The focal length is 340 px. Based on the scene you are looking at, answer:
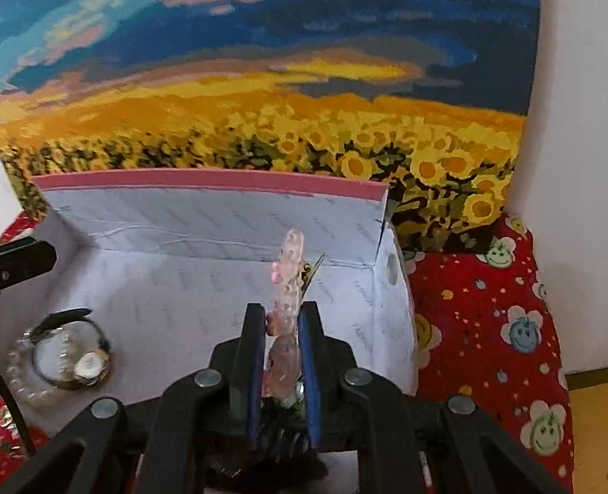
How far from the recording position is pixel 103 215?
240mm

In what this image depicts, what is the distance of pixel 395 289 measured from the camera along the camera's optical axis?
192 millimetres

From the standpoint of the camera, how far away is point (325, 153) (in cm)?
21.8

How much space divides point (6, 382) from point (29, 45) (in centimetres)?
27.5

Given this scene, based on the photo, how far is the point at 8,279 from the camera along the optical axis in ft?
0.414

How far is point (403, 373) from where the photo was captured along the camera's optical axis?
0.154 metres

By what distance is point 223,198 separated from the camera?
207mm

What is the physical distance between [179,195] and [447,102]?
0.181 m

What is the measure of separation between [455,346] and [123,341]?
226 mm

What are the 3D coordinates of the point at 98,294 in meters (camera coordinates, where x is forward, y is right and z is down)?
(0.240, -0.166, 0.041)

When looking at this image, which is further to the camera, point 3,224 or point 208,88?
point 3,224

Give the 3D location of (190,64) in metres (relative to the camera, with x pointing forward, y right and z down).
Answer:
(0.186, -0.071, -0.117)

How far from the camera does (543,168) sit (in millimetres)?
241

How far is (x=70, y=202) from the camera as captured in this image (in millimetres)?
229

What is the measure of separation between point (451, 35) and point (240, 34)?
12.4 centimetres

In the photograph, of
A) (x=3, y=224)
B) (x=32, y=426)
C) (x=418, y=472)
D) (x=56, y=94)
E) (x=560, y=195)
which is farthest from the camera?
(x=3, y=224)

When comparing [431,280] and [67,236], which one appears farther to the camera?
[67,236]

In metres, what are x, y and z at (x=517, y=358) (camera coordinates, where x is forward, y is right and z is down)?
(0.188, 0.145, 0.076)

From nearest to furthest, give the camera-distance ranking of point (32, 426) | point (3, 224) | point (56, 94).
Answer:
point (32, 426), point (56, 94), point (3, 224)

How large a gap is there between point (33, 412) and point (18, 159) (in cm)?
25.7

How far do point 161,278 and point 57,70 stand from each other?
194 millimetres

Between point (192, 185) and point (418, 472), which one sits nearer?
point (418, 472)

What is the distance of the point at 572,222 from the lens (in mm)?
272
